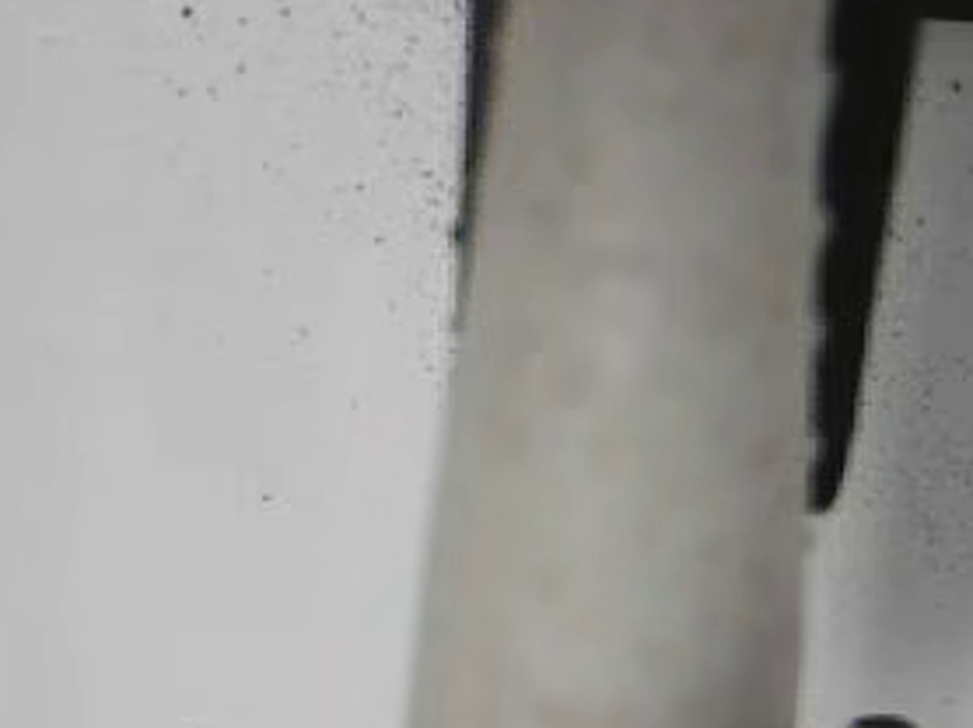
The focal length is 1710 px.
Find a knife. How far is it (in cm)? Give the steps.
Position in the image: (593, 544)
Edge pixels: (433, 560), (798, 599)
Size in pixels = sqrt((798 - 433)^2 + (599 - 560)^2) = 367 px
True size: about 1.5 cm
Distance from the camera = focal length * true size / size in pixels = 1710 * 1.5 / 367 = 7.0 cm
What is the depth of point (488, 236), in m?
0.064
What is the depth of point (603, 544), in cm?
6.5
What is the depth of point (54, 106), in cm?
20.4
